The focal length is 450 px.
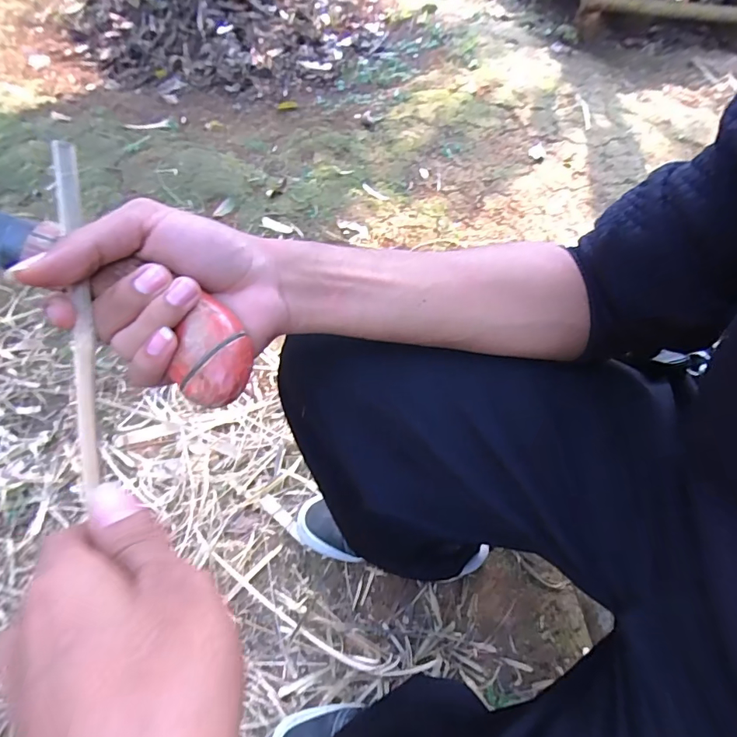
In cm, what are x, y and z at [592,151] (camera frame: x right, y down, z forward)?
(75.0, -72.6, 152.0)

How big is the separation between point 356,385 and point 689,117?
2.130 meters

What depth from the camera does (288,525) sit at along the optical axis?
0.677 meters

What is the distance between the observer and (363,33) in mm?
2055

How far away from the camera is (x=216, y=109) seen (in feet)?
5.267

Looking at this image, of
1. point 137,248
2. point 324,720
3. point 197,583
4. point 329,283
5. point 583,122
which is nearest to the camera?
point 197,583

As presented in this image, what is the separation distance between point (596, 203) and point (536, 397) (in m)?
1.232

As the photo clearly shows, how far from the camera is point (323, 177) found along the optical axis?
1.251 metres

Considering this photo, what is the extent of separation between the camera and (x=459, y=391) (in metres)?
0.324

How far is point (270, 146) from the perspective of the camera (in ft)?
4.500

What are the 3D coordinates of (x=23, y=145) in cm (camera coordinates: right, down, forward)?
(-89.5, -57.8, 118.1)

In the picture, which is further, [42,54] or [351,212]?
[42,54]

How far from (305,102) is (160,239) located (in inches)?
67.28

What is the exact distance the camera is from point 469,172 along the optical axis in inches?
53.83

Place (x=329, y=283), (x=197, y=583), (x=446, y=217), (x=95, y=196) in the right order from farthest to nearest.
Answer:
(x=446, y=217), (x=95, y=196), (x=329, y=283), (x=197, y=583)

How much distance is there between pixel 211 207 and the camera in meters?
1.107

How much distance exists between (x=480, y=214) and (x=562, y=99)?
88.0 cm

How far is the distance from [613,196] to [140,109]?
1591mm

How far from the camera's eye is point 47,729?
4.75 inches

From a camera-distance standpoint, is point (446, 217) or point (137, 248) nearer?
point (137, 248)

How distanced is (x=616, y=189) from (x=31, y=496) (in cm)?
162.9

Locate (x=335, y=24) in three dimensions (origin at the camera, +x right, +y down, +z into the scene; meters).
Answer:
(-0.149, -1.547, 2.044)

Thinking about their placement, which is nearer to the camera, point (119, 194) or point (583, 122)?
point (119, 194)
